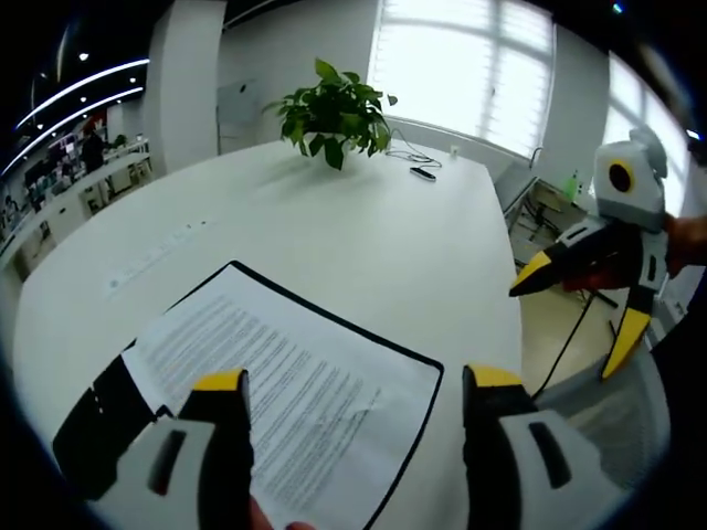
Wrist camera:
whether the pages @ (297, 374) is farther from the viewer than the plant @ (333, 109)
No.
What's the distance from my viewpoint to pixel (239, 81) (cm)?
205.7 centimetres.
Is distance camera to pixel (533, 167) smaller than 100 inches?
Yes.
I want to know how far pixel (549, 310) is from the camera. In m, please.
1.383 metres.
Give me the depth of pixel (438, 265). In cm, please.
37.0 centimetres.
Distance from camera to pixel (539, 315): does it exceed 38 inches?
Yes.
